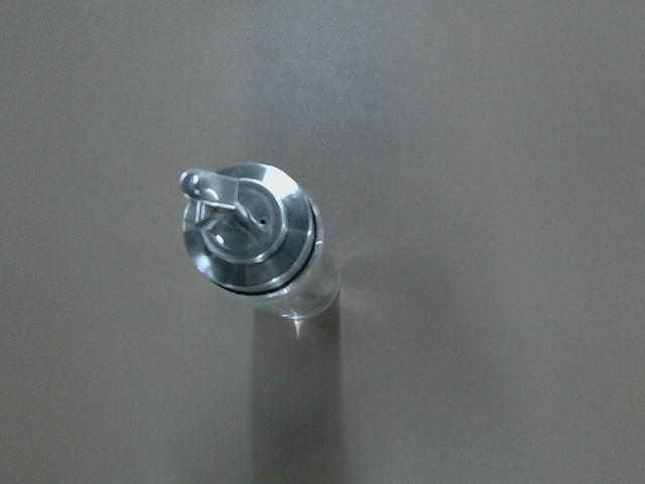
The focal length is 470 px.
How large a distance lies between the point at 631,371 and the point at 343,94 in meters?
0.29

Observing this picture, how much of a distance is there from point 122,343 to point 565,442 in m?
0.32

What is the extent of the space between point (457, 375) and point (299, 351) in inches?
4.37

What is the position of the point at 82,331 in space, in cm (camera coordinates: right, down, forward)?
(-17.8, 6.7, 34.3)

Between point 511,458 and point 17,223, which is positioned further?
point 17,223

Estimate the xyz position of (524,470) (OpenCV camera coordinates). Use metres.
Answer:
(0.134, 0.153, 0.310)

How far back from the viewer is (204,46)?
384 millimetres

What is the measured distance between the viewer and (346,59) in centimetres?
37.5

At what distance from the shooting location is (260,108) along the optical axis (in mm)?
370

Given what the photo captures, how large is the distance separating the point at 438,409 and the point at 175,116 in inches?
11.70

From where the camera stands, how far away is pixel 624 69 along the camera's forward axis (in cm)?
36.1

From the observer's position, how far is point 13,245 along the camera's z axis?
35.9cm

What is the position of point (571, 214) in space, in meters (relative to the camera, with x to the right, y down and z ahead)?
(0.182, -0.019, 0.342)

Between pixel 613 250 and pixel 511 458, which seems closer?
pixel 511 458

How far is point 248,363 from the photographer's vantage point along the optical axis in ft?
1.09

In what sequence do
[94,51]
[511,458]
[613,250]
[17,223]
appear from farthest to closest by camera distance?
1. [94,51]
2. [17,223]
3. [613,250]
4. [511,458]

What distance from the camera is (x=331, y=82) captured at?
0.37 meters

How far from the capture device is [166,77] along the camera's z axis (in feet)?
1.25

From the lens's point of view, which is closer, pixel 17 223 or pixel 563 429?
pixel 563 429

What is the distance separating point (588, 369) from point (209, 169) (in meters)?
0.31

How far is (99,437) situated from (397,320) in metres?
0.23

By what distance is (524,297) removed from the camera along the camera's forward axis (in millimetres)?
332

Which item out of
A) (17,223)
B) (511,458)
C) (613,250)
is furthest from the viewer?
(17,223)
